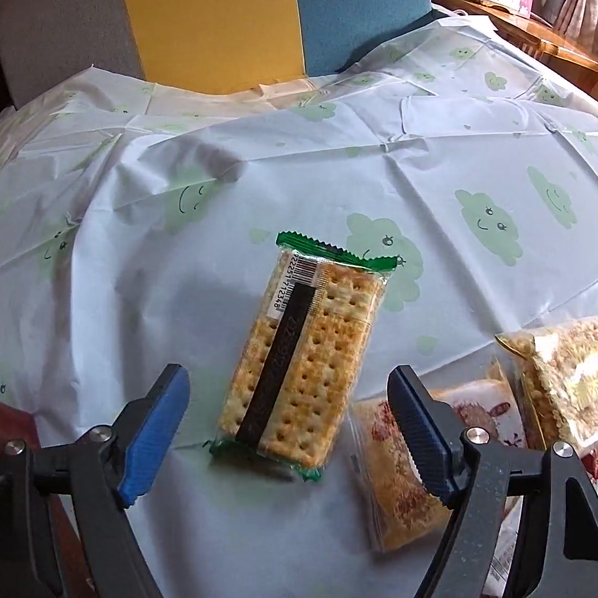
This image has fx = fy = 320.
> To lose sight of the brown biscuit packet at (401,466) as quickly as possible by panning, which way should the camera go, right or left?
left
> Starting above the cracker pack at (306,360), does the gripper need to move right in the image to reach the brown biscuit packet at (401,466)?
yes
> A caption banner slides in from one edge of the photo. From which edge, bottom or top, must it come to cover the cracker pack at (306,360) before the brown biscuit packet at (401,466)?
top
